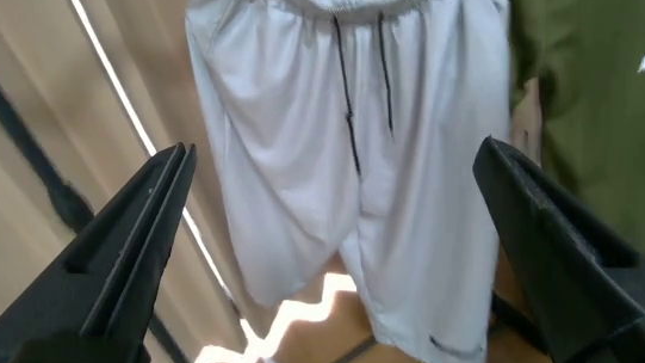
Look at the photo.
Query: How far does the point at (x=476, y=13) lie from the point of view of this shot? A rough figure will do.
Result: 14 inches
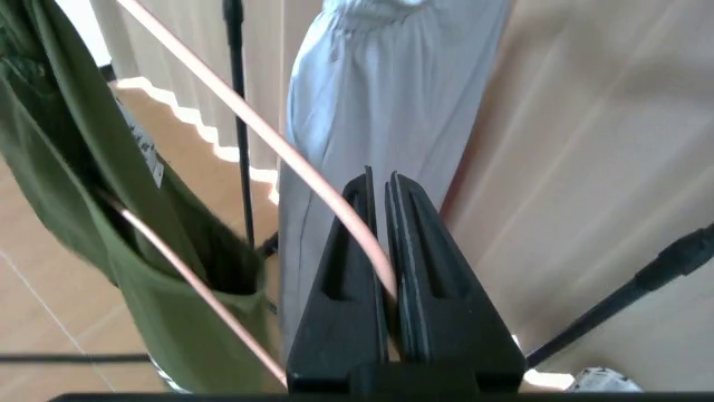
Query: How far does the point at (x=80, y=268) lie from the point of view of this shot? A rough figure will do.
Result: 46 inches
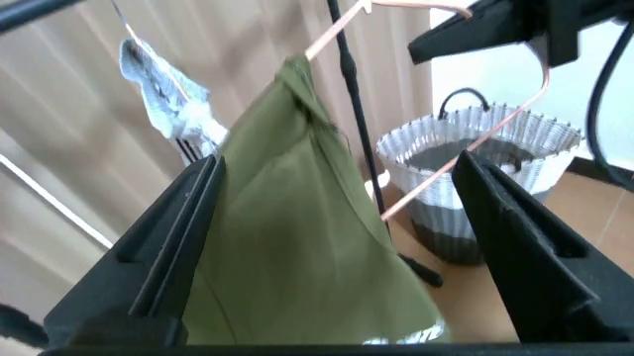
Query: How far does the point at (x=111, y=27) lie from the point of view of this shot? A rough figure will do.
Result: 21 inches
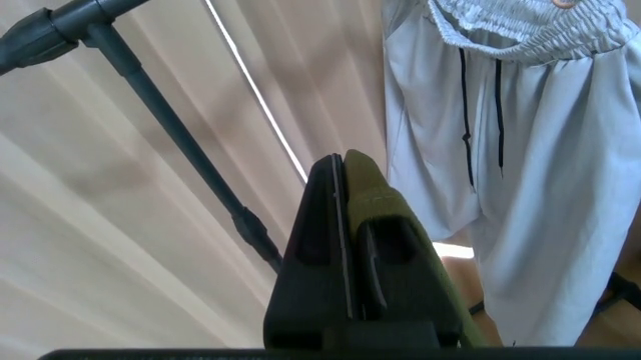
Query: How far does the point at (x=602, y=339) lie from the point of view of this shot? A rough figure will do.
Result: 34 inches
